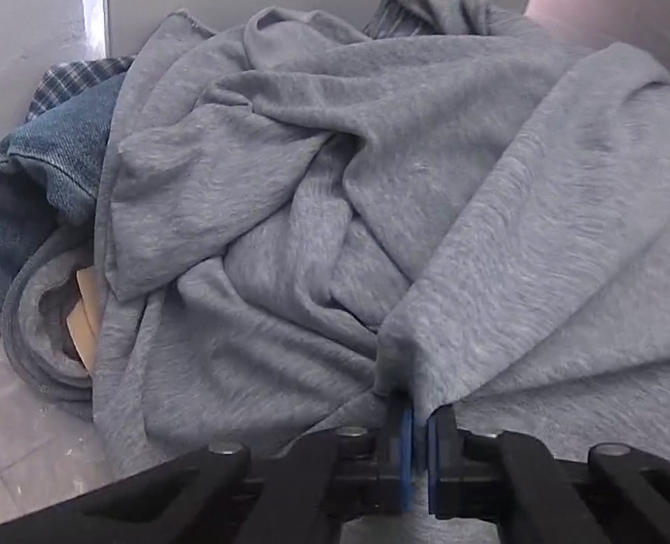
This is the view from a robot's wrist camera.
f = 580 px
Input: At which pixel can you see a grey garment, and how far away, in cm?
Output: (501, 202), 16.2 cm
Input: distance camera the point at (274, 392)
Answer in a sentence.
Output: The point at (274, 392) sits about 18.3 cm away.
